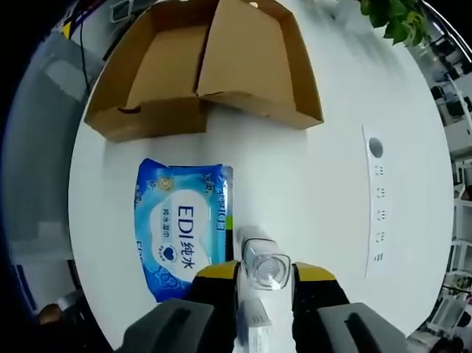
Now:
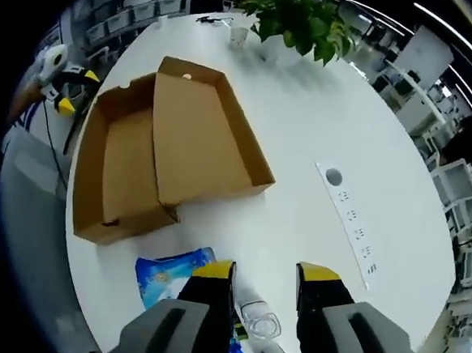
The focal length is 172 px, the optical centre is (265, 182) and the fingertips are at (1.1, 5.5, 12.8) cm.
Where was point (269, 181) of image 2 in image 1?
[317, 116]
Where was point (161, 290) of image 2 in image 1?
[160, 200]
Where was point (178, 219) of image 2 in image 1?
[205, 126]
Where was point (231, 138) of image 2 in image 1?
[287, 68]
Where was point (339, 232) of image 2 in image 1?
[363, 204]
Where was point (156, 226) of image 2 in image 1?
[178, 130]
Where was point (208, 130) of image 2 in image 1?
[265, 52]
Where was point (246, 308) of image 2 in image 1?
[252, 242]
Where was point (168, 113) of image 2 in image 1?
[228, 25]
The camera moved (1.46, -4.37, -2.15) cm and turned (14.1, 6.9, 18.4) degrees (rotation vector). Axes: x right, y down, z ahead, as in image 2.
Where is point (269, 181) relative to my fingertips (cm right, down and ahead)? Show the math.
Match in image 1: (317, 116)
Lens distortion: too large to triangulate
Depth ~ 25.6 cm
Right of the camera = (x - centre x) * depth / focal length = (269 - 265) * 25.6 / 172 = 0.6 cm
Down from the camera = (y - centre y) * depth / focal length = (181 - 182) * 25.6 / 172 = -0.1 cm
From the fingertips = (right, down, depth) - fingertips = (0.6, -0.1, 25.6) - (1.1, 5.5, 12.8) = (-0.5, -5.6, 12.8) cm
Would closing now pinch that exact spot? no
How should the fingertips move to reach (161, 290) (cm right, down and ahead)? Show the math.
Match in image 1: (160, 200)
Lens distortion: too large to triangulate
Depth ~ 15.9 cm
Right of the camera ~ -13.3 cm
Down from the camera ~ 13.9 cm
From the fingertips = (right, down, depth) - fingertips = (-13.3, 13.9, 15.9) - (1.1, 5.5, 12.8) = (-14.4, 8.4, 3.1) cm
Would closing now pinch that exact spot? no
